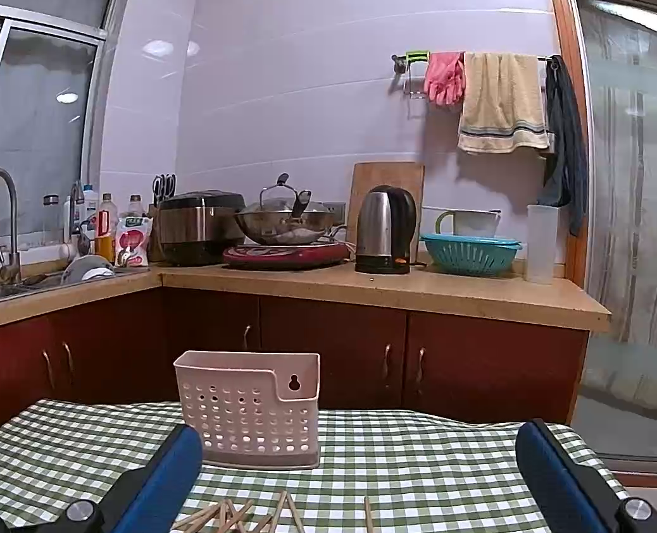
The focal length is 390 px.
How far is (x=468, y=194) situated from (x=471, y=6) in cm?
75.2

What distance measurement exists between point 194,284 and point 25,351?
19.15 inches

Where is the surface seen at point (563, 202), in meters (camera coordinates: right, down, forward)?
(0.691, -0.213, 1.000)

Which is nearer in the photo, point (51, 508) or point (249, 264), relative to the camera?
point (51, 508)

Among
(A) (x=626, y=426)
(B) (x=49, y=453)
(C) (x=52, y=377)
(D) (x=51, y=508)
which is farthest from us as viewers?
(A) (x=626, y=426)

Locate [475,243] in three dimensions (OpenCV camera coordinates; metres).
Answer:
(0.371, -0.065, 0.946)

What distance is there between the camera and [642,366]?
1155mm

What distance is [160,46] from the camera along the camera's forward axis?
1.570 m

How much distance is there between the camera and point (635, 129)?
3.708ft

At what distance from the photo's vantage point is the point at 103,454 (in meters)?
0.453

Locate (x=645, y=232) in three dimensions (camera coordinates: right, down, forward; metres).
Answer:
(1.232, -0.184, 1.152)

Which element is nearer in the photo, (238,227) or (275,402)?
(275,402)

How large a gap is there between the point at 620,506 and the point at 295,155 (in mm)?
1525

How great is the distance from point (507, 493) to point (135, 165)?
1.768 metres

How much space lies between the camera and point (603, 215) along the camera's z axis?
1231mm

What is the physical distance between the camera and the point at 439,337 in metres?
0.743

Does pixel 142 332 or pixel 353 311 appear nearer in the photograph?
pixel 353 311

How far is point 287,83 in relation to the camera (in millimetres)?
1479

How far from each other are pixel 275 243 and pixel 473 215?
56.6 centimetres

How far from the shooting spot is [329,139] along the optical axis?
1.420 metres

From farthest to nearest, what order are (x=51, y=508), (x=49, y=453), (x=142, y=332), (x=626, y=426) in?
(x=626, y=426), (x=142, y=332), (x=49, y=453), (x=51, y=508)

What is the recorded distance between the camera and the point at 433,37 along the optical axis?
1.214m

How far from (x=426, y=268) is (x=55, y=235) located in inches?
55.31
